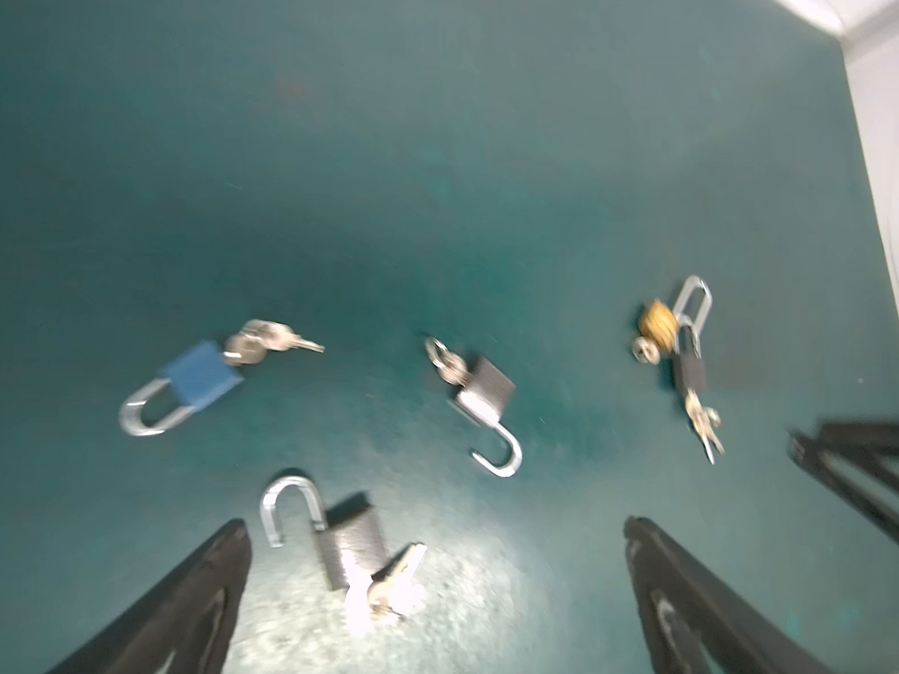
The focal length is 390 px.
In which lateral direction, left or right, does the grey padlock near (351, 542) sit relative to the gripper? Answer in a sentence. Horizontally, the grey padlock near (351, 542) is offset from the gripper to the left.
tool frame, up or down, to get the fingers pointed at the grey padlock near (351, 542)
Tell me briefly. The gripper should go down.
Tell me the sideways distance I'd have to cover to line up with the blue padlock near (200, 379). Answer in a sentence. The lateral shift required before the jaws line up with the blue padlock near (200, 379) is 11.1 centimetres left.
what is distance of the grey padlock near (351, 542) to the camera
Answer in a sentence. In this image, the depth of the grey padlock near (351, 542) is roughly 19.6 centimetres.
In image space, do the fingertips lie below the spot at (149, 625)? No.
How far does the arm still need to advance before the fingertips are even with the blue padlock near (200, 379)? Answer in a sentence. Counting only the direction the gripper points, the blue padlock near (200, 379) is ahead of the jaw tips by 9.3 centimetres.
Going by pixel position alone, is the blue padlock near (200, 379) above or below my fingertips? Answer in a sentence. The blue padlock near (200, 379) appears above the fingertips in the photo.
